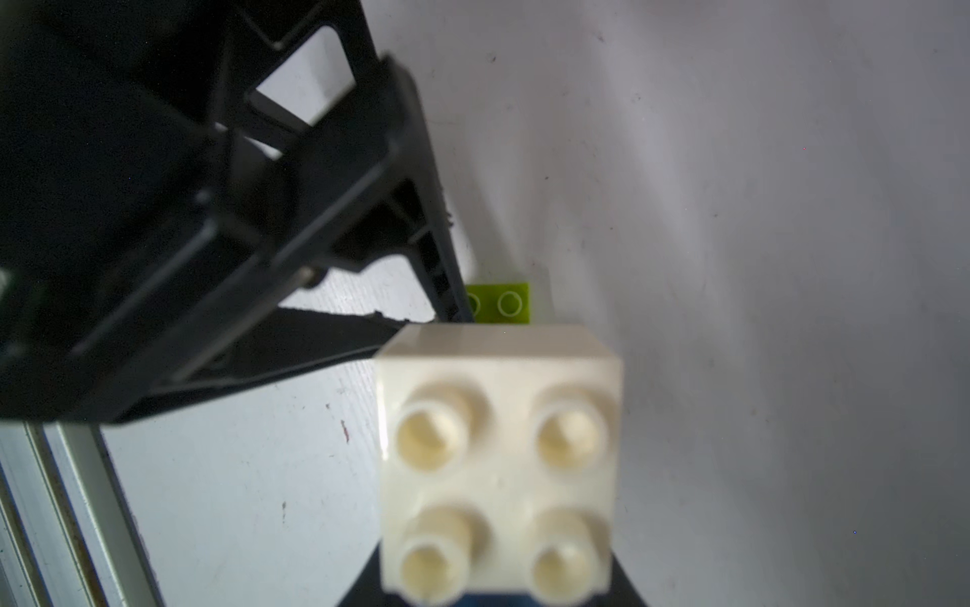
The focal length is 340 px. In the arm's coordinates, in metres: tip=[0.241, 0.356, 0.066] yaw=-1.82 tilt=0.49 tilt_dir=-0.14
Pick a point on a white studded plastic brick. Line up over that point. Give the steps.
White studded plastic brick: pixel (499, 473)
Where the gripper would land: (494, 425)
Error right in the image ≈ 0.004 m
Error up in the image ≈ 0.024 m, ignoring height (the point only appears below the landing spot because of the viewpoint)
Image right, in the arm's axes = (cos(yaw), sin(yaw)) = (cos(-1.82), sin(-1.82)) = (-0.247, -0.969)
Image up, in the arm's axes = (-sin(yaw), cos(yaw)) = (0.969, -0.247)
Move = error right * image right + error up * image up = 0.004 * (-0.247, -0.969) + 0.024 * (0.969, -0.247) = (0.022, -0.010) m
New position = tip + move = (0.241, 0.356) + (0.022, -0.010) = (0.263, 0.346) m
Length of the move = sqrt(0.022^2 + (-0.010)^2) = 0.024 m
Lined up before the move (within 0.02 m)? 0.024 >= 0.02, so no
